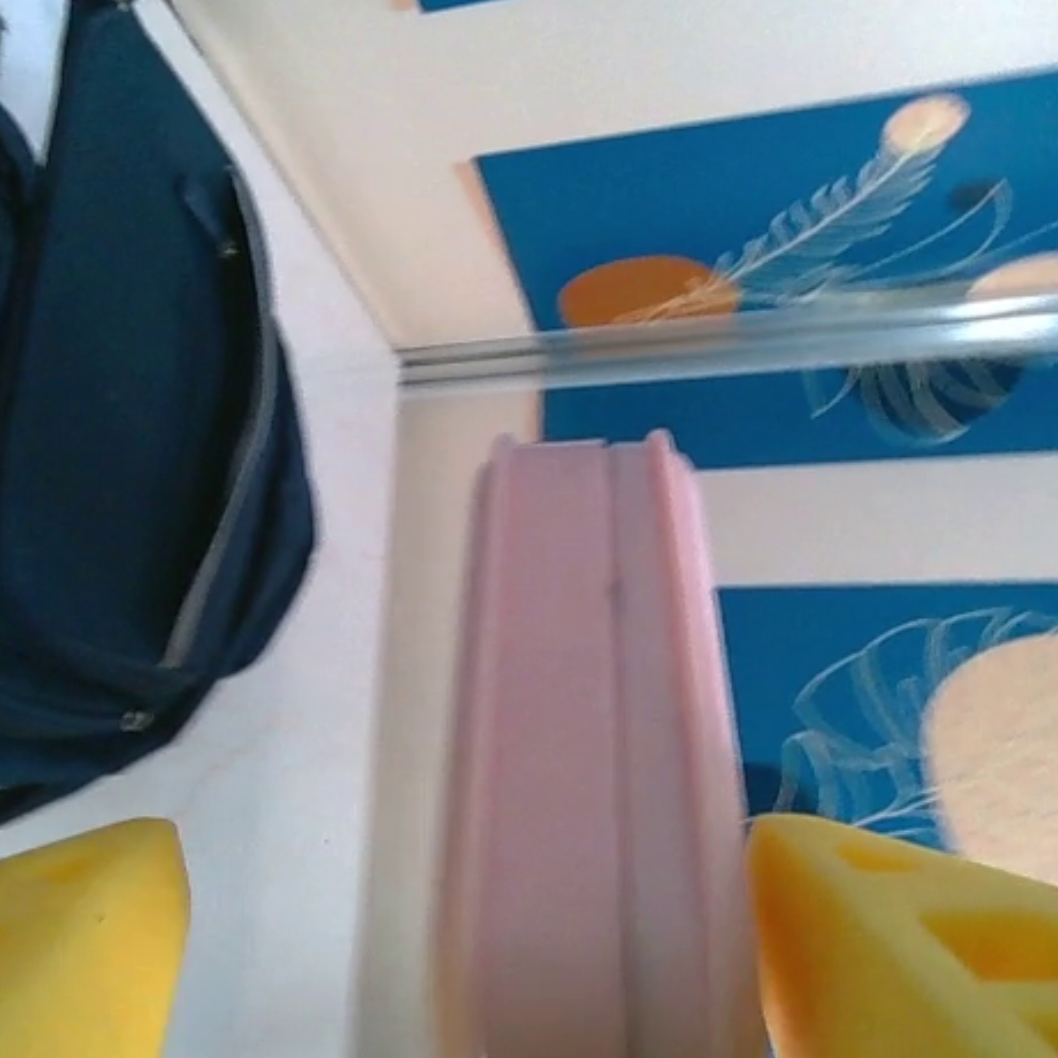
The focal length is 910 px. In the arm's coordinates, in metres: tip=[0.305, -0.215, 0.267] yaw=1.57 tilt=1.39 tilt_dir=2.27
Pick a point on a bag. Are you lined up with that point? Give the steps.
Bag: at (12, 491)
Where the gripper would land if lowered vertically: (464, 862)
Offset right in the image ≈ 0.104 m (measured in the arm's xy plane; from this camera angle, the point appears left of the landing spot)
Offset up in the image ≈ 0.080 m
Image right, in the arm's axes = (cos(yaw), sin(yaw)) = (cos(1.57), sin(1.57)) = (0.001, 1.000)
Image up, in the arm's axes = (-sin(yaw), cos(yaw)) = (-1.000, 0.001)
Move = offset right × image right + offset up × image up = 0.104 × (0.001, 1.000) + 0.080 × (-1.000, 0.001) = (-0.080, 0.104) m
Target = tip + move = (0.305, -0.215) + (-0.080, 0.104) = (0.225, -0.111) m
Length of the move = √((-0.080)² + 0.104²) = 0.131 m
Lined up (within 0.02 m)? 0.131 ≥ 0.02, so no
